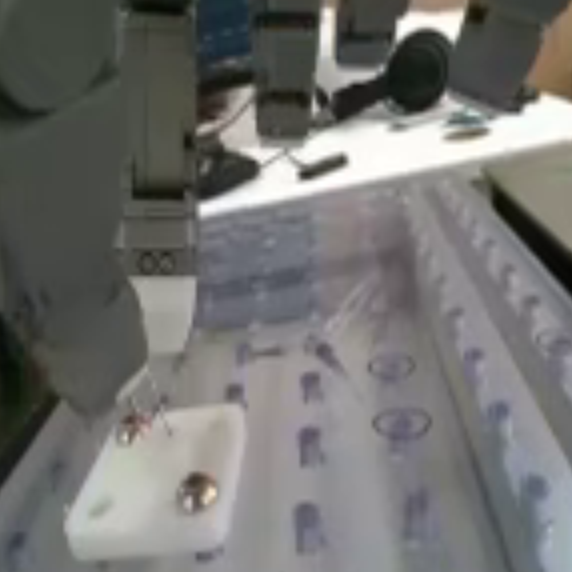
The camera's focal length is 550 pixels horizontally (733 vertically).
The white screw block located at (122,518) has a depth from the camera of 12.7 cm.
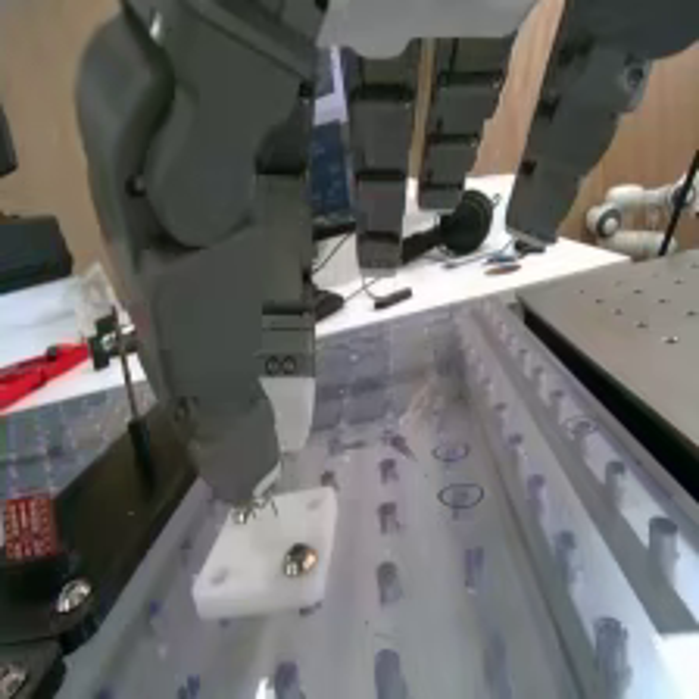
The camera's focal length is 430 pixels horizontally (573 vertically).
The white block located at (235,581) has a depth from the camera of 12.3 cm.
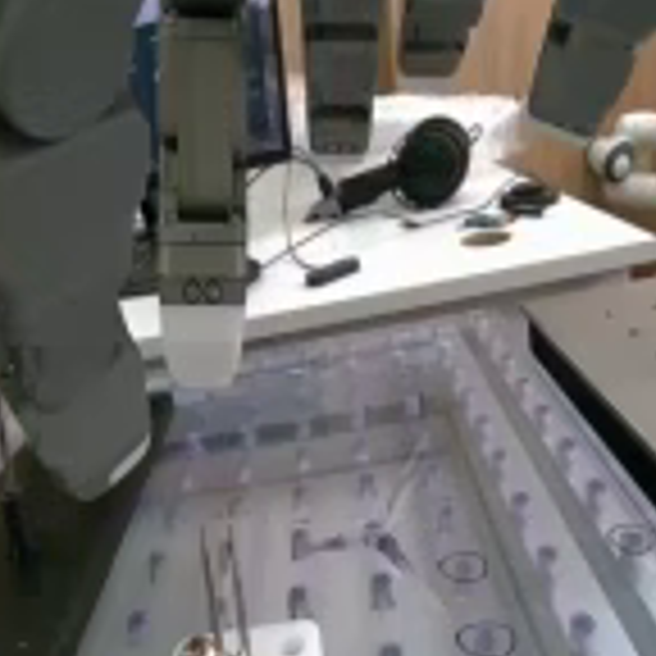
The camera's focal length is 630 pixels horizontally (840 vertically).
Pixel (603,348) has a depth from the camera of 29.8 cm.
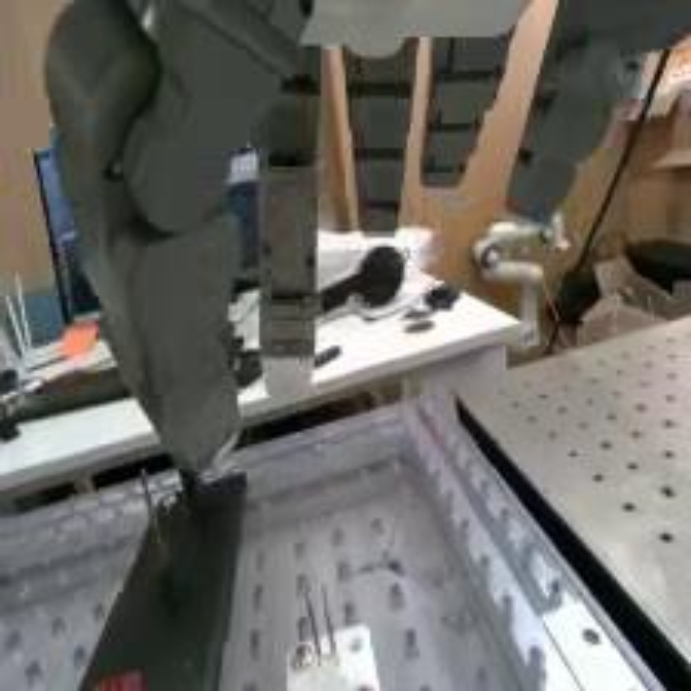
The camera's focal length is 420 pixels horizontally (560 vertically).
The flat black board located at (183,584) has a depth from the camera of 24.4 cm.
